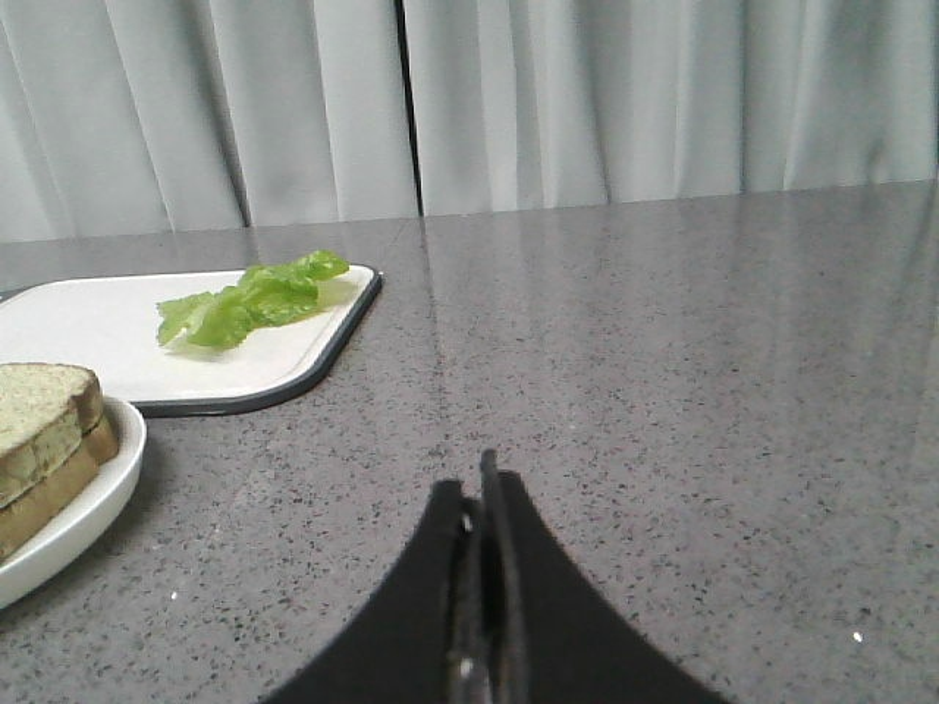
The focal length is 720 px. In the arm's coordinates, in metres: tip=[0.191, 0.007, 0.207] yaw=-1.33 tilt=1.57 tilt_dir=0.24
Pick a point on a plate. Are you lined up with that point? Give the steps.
Plate: pixel (66, 536)
Spot straight below the gripper: below the image
Error right in the image ≈ -0.159 m
Error up in the image ≈ 0.124 m
Image right, in the arm's axes = (cos(yaw), sin(yaw)) = (cos(-1.33), sin(-1.33)) = (0.238, -0.971)
Image up, in the arm's axes = (-sin(yaw), cos(yaw)) = (0.971, 0.238)
Move = error right × image right + error up × image up = -0.159 × (0.238, -0.971) + 0.124 × (0.971, 0.238) = (0.083, 0.184) m
New position = tip + move = (0.191, 0.007) + (0.083, 0.184) = (0.274, 0.191) m
Distance to move = √(0.083² + 0.184²) = 0.202 m
Lined up (within 0.02 m)? 0.202 ≥ 0.02, so no
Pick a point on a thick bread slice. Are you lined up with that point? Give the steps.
Thick bread slice: pixel (37, 506)
Spot straight below the gripper: below the image
Error right in the image ≈ -0.190 m
Error up in the image ≈ 0.154 m
Image right, in the arm's axes = (cos(yaw), sin(yaw)) = (cos(-1.33), sin(-1.33)) = (0.238, -0.971)
Image up, in the arm's axes = (-sin(yaw), cos(yaw)) = (0.971, 0.238)
Move = error right × image right + error up × image up = -0.190 × (0.238, -0.971) + 0.154 × (0.971, 0.238) = (0.104, 0.221) m
New position = tip + move = (0.191, 0.007) + (0.104, 0.221) = (0.295, 0.228) m
Distance to move = √(0.104² + 0.221²) = 0.244 m
Lined up (within 0.02 m)? 0.244 ≥ 0.02, so no
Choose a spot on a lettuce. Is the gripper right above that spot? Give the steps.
Lettuce: pixel (272, 297)
Spot straight below the gripper: below the image
Error right in the image ≈ -0.149 m
Error up in the image ≈ 0.376 m
Image right, in the arm's axes = (cos(yaw), sin(yaw)) = (cos(-1.33), sin(-1.33)) = (0.238, -0.971)
Image up, in the arm's axes = (-sin(yaw), cos(yaw)) = (0.971, 0.238)
Move = error right × image right + error up × image up = -0.149 × (0.238, -0.971) + 0.376 × (0.971, 0.238) = (0.330, 0.234) m
New position = tip + move = (0.191, 0.007) + (0.330, 0.234) = (0.521, 0.241) m
Distance to move = √(0.330² + 0.234²) = 0.405 m
Lined up (within 0.02 m)? 0.405 ≥ 0.02, so no
